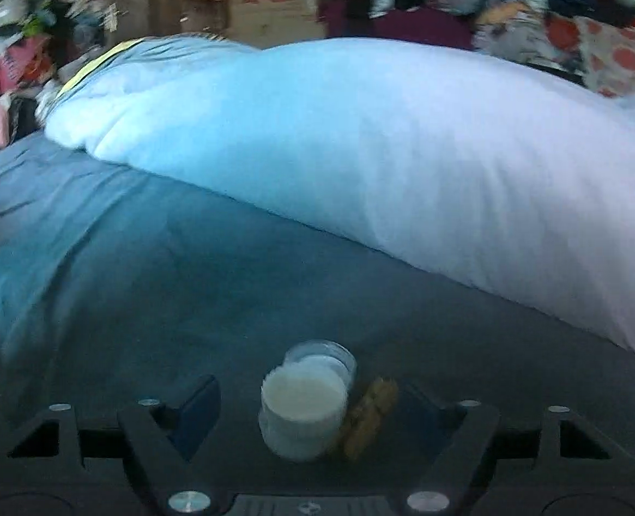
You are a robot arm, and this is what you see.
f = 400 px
Please tell me the depth of the white lid @ 304,403 as seen from the camera. Tell me briefly. Answer: In this image, the depth of the white lid @ 304,403 is roughly 12.3 centimeters.
Please tell me the depth of point 283,131 as seen from the camera. Tell me briefly. Answer: In this image, the depth of point 283,131 is roughly 41.0 centimeters.
Please tell me the depth of point 245,193 as seen from the camera. Tell me briefly. Answer: In this image, the depth of point 245,193 is roughly 44.8 centimeters.
